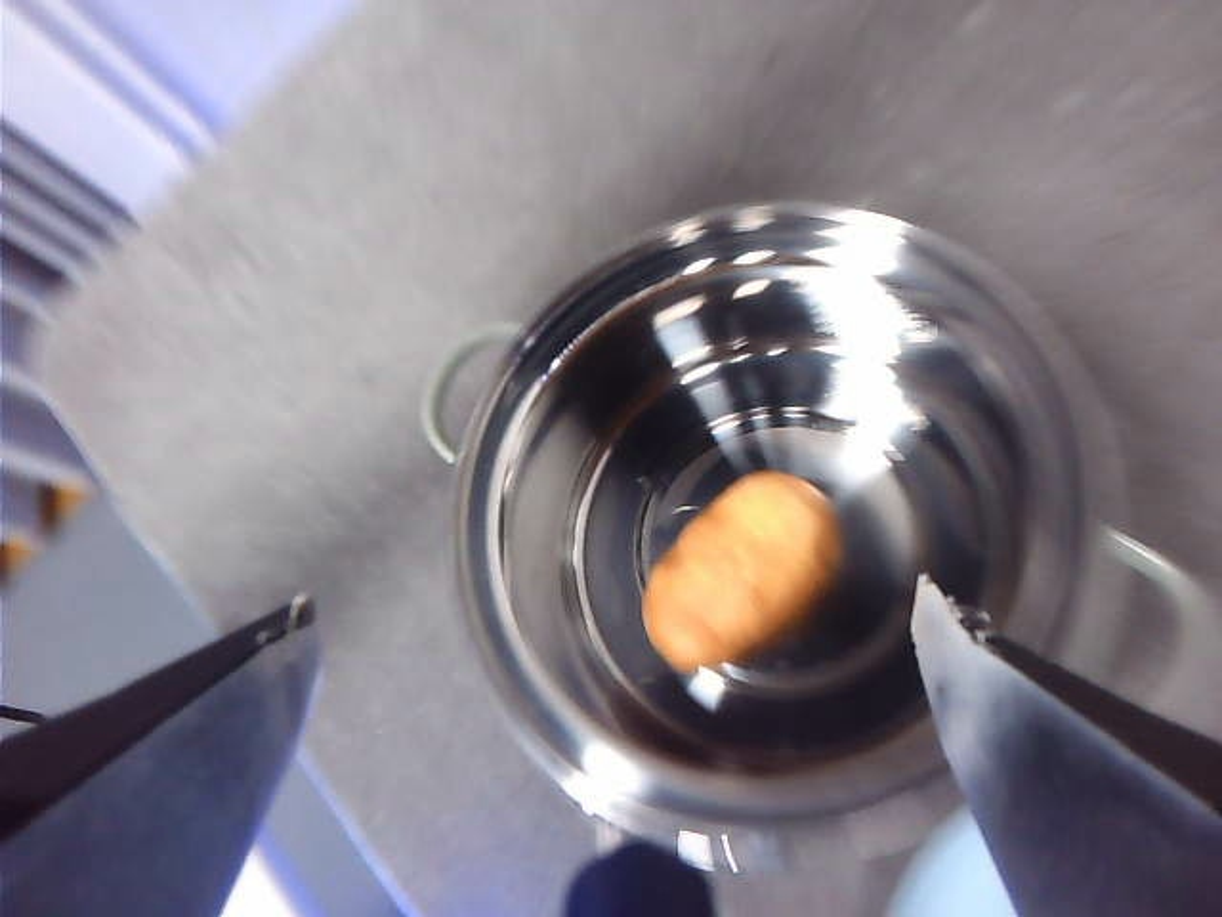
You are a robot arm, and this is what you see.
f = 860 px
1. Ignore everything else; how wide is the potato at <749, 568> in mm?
59 millimetres
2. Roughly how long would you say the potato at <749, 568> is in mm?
92 millimetres
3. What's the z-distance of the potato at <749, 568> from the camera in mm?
337 millimetres
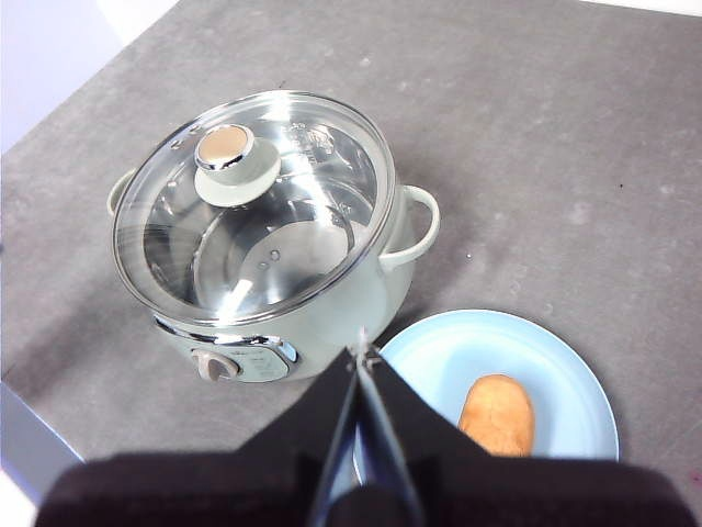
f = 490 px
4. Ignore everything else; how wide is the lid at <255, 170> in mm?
237 millimetres
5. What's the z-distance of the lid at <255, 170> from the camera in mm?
372 millimetres
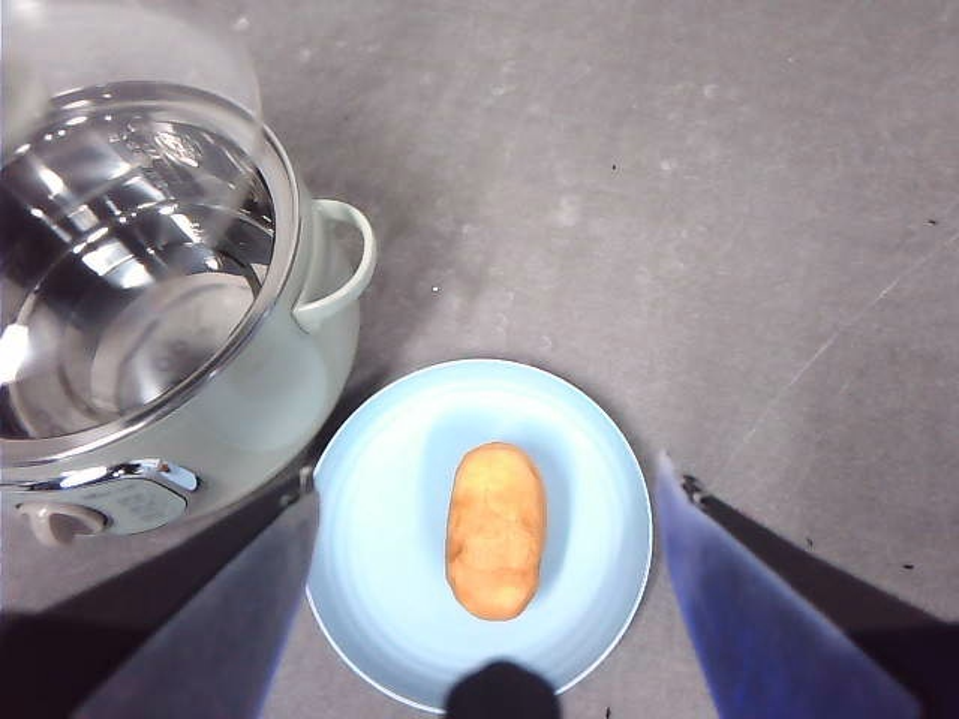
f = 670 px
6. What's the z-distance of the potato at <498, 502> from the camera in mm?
351 millimetres
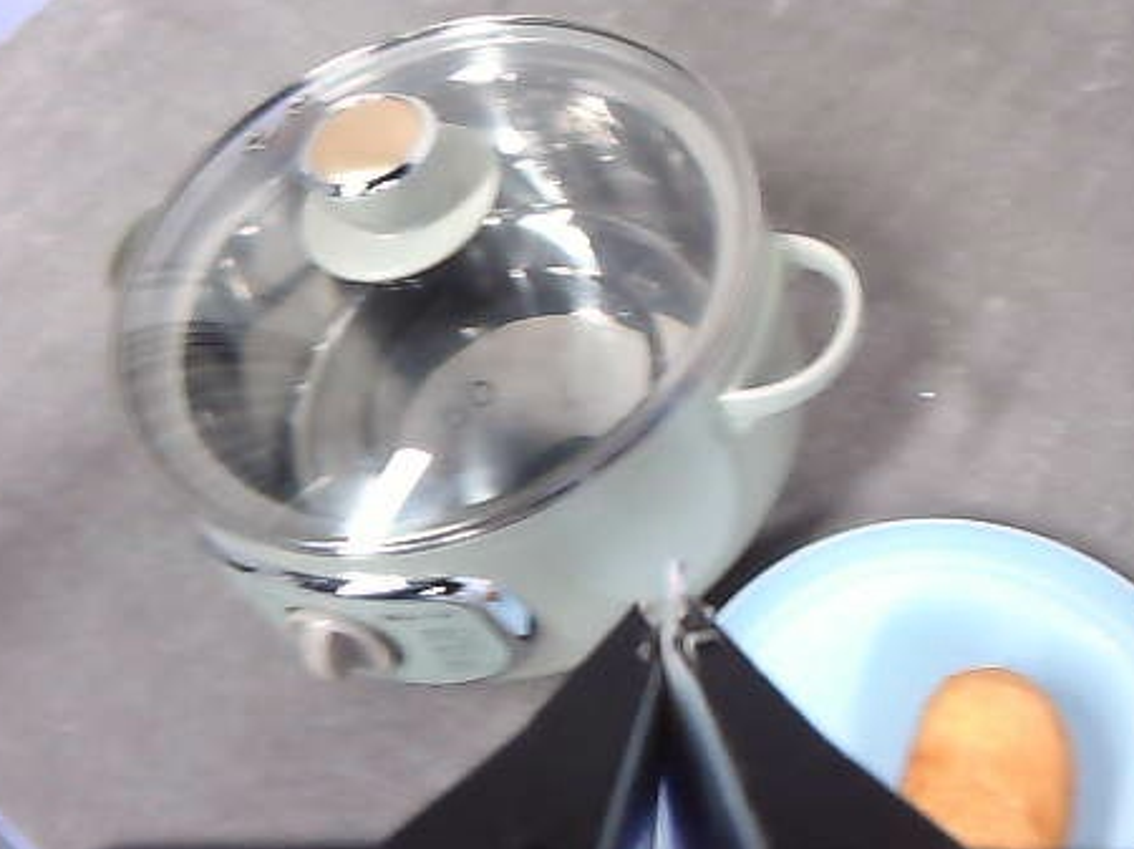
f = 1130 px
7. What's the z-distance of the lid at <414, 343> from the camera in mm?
522 millimetres
